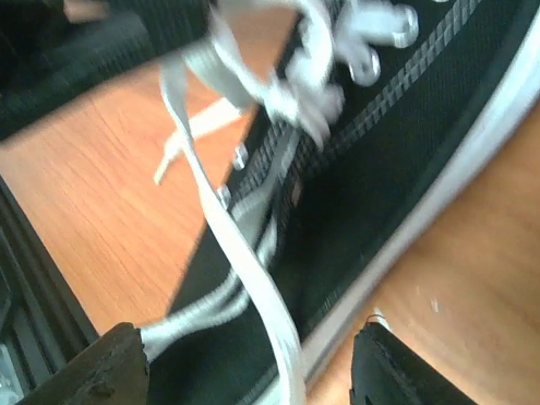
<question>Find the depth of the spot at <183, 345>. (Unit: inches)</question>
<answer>6</answer>
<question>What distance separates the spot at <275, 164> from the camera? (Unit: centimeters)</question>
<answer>12</answer>
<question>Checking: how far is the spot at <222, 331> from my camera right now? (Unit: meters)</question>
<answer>0.15</answer>
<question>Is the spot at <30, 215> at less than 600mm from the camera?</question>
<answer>yep</answer>
